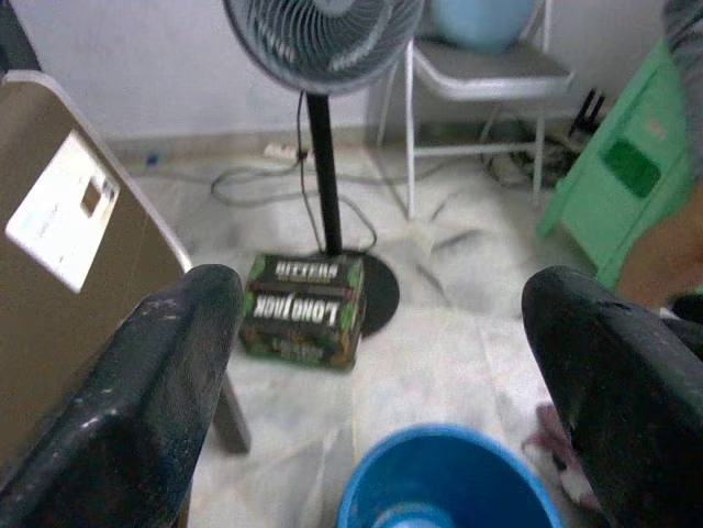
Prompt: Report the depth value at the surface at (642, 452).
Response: around 6.2 cm

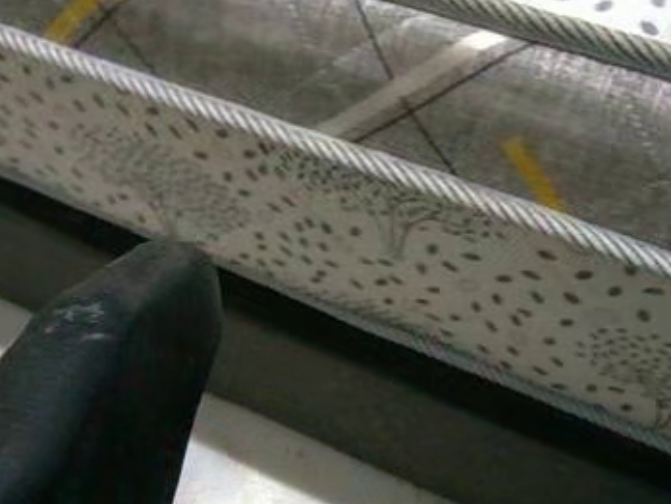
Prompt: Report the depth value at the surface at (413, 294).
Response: around 37.9 cm

